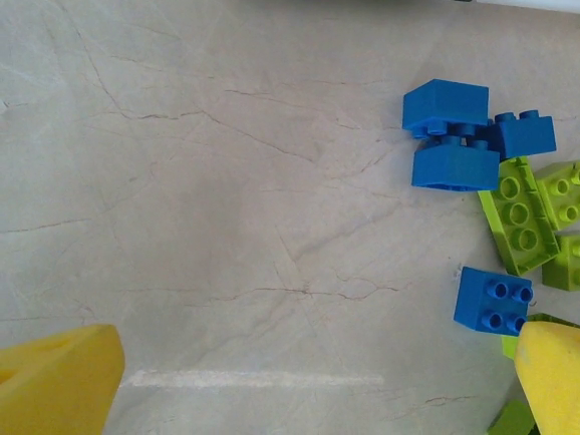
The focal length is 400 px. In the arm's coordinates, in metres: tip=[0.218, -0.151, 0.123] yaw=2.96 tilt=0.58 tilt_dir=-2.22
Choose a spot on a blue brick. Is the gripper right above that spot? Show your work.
Blue brick: pixel (492, 300)
Spot straight below the gripper: (255, 278)
Offset right in the image ≈ 0.121 m
Offset up in the image ≈ -0.014 m
Image right, in the arm's axes = (cos(yaw), sin(yaw)) = (cos(2.96), sin(2.96)) = (-0.984, 0.181)
Image up, in the arm's axes = (-sin(yaw), cos(yaw)) = (-0.181, -0.984)
Move = offset right × image right + offset up × image up = 0.121 × (-0.984, 0.181) + (-0.014) × (-0.181, -0.984) = (-0.117, 0.036) m
Target = tip + move = (0.218, -0.151) + (-0.117, 0.036) = (0.101, -0.115) m
Distance to move = √((-0.117)² + 0.036²) = 0.122 m
Lined up (within 0.02 m)? 0.122 ≥ 0.02, so no
